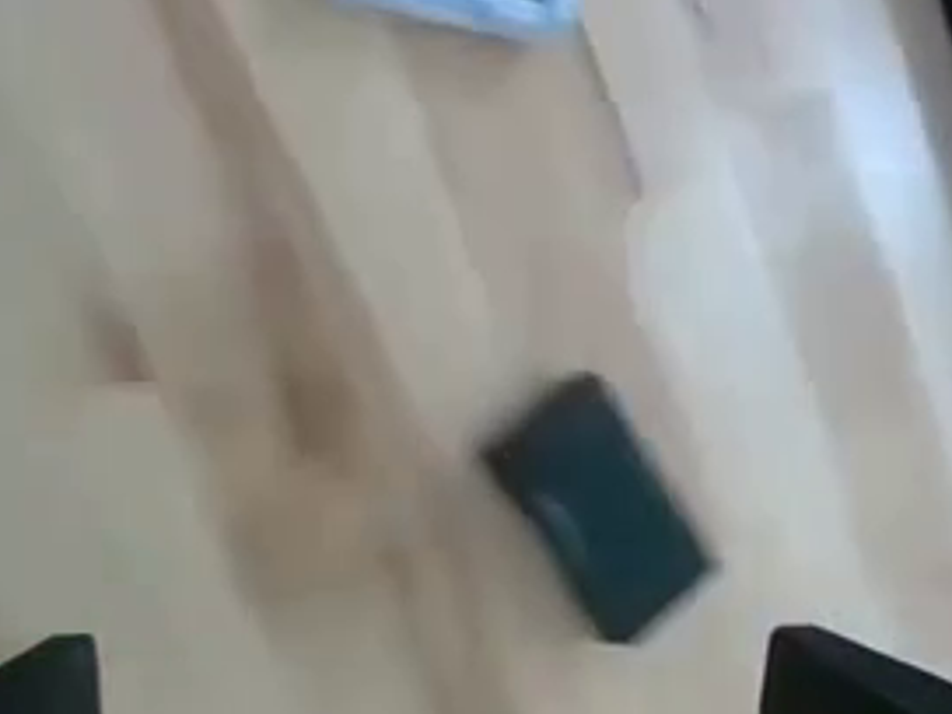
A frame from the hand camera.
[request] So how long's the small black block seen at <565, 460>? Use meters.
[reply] That's around 0.061 meters.
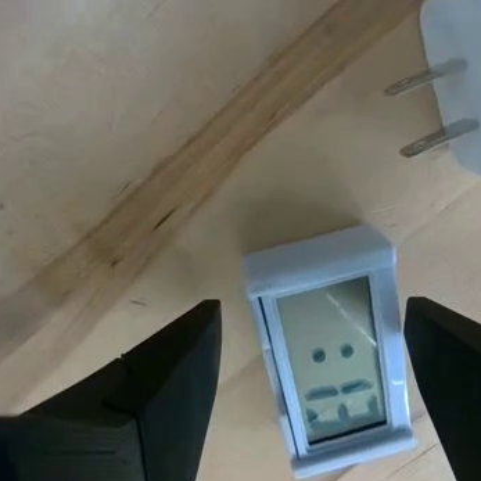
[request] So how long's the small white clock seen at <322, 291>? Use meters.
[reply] That's around 0.060 meters.
